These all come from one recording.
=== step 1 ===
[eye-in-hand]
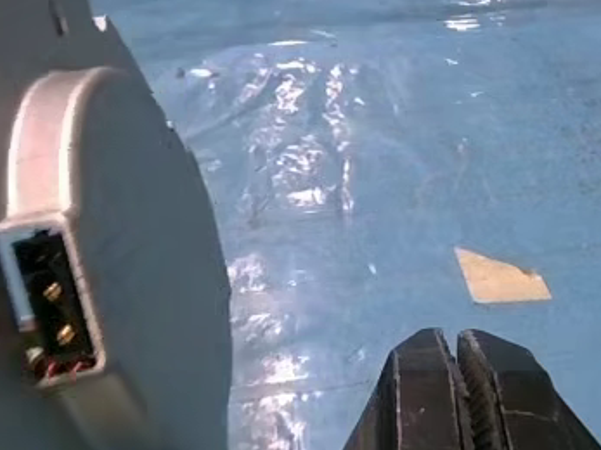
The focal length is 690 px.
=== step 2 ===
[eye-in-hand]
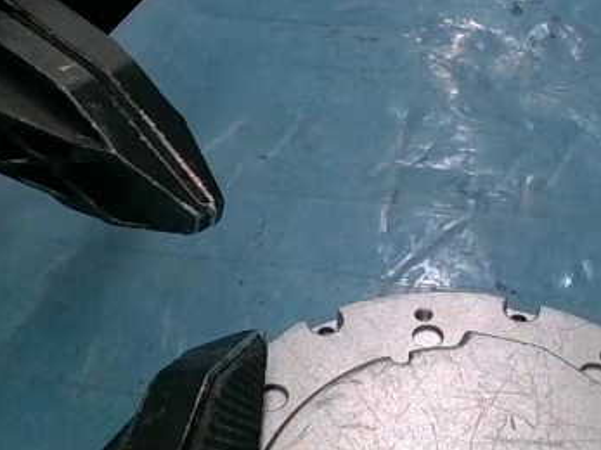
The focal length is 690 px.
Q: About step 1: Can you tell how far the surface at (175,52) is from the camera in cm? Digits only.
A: 39.1
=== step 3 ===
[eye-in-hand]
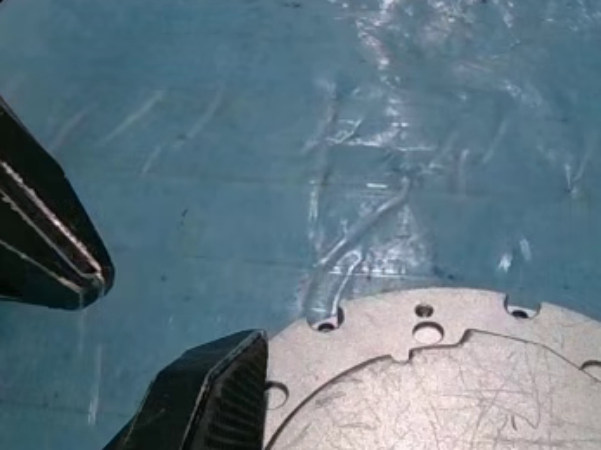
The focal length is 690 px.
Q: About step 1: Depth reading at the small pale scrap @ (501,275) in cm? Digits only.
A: 21.4
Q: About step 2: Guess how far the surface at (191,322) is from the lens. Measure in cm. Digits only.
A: 17.3
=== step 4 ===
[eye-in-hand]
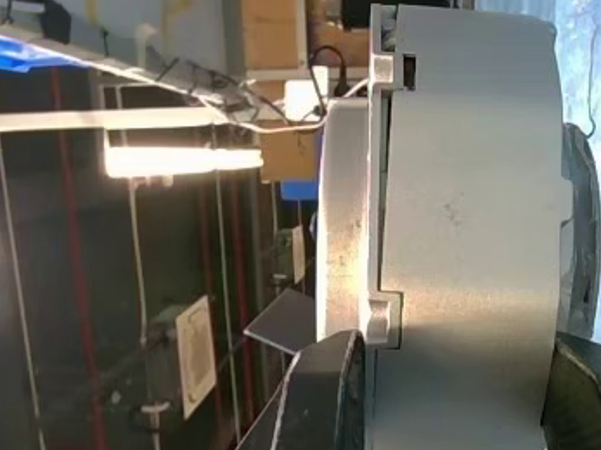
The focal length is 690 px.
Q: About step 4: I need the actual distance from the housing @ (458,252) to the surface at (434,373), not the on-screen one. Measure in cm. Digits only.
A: 1.7
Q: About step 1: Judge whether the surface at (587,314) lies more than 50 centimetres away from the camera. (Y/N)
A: N
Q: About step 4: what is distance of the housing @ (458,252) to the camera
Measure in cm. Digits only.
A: 8.8
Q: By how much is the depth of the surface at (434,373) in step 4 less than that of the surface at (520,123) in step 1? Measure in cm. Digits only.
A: 20.2
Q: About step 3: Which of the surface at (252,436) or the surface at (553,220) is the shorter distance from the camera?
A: surface at (252,436)
